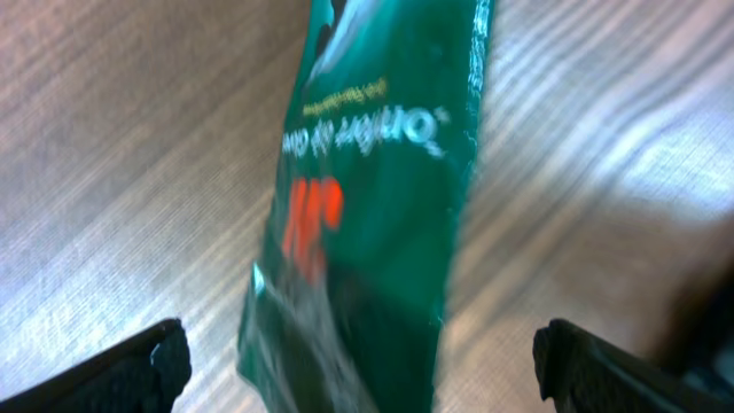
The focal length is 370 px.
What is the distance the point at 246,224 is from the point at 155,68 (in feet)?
0.298

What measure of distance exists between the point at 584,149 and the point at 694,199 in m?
0.075

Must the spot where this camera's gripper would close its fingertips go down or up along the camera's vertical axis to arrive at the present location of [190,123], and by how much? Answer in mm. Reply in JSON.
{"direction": "up", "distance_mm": 76}

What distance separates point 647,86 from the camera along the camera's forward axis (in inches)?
8.42

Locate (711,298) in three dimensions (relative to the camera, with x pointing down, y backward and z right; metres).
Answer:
(0.053, -0.215, 0.201)

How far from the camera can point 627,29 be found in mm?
213

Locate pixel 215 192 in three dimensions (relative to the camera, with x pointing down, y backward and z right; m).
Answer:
(-0.008, -0.188, -0.077)

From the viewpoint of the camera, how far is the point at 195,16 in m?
0.189

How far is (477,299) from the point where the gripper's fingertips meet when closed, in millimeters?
123

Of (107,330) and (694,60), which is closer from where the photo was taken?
(107,330)

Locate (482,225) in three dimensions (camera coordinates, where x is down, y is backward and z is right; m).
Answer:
(0.010, -0.202, 0.062)

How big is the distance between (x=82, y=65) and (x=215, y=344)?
154 mm

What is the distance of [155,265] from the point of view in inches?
7.25

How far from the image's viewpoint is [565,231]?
8.14 inches

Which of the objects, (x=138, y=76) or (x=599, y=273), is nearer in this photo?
(x=138, y=76)

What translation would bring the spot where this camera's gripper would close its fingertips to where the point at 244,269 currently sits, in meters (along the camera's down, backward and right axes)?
(-0.002, -0.093, -0.061)

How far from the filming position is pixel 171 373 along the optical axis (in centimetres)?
8.8

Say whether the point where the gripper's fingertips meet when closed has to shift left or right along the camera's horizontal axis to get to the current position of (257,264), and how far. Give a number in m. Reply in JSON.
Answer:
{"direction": "left", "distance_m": 0.055}

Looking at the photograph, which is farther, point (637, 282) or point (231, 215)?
point (637, 282)

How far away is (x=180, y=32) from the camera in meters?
0.188

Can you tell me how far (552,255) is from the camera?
0.674ft

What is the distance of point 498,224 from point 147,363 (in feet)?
0.568

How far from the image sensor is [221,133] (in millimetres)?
189

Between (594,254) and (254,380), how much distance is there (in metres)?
0.196

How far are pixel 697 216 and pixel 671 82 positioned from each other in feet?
0.263
